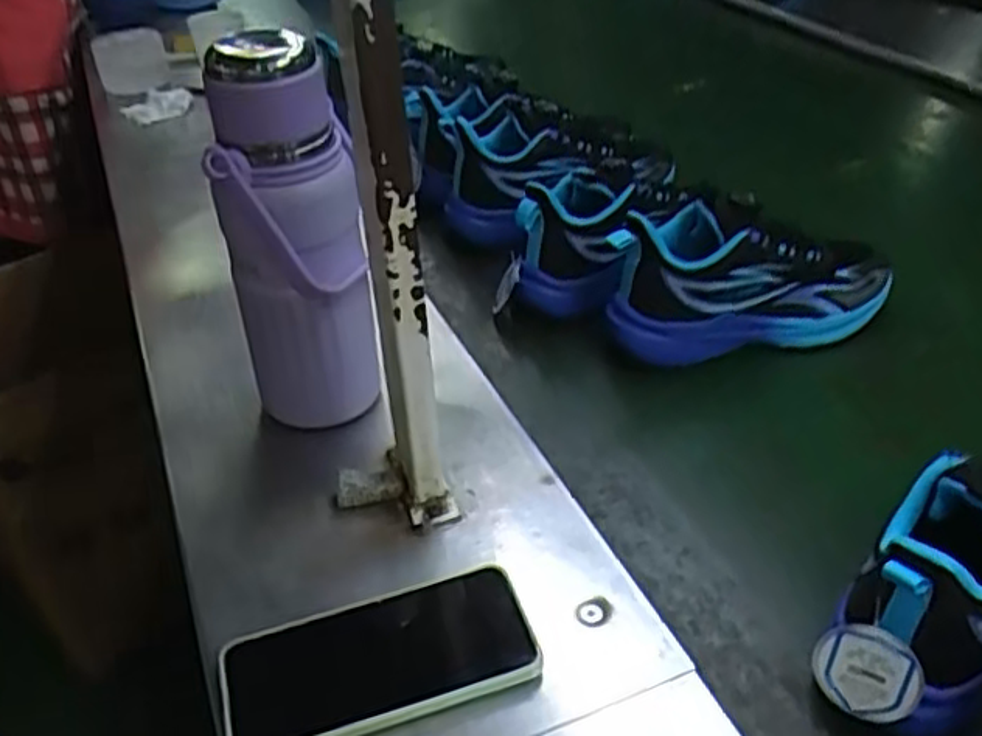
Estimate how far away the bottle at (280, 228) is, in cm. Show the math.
Opposite edges: (244, 30), (343, 423)
Real size parallel to the image plane ≈ 26.1 cm
Apparent size = √((343 - 244)² + (423 - 30)²) = 405 px
Focal length ≈ 910 px
Depth = focal length · real size / apparent size = 910 · 26.1 / 405 = 58.6 cm
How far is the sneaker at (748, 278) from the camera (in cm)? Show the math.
Opposite edges: (605, 313), (893, 272)
Real size parallel to the image plane ≈ 23.6 cm
Apparent size = √((893 - 605)² + (313 - 272)²) = 291 px
Depth = focal length · real size / apparent size = 910 · 23.6 / 291 = 73.8 cm
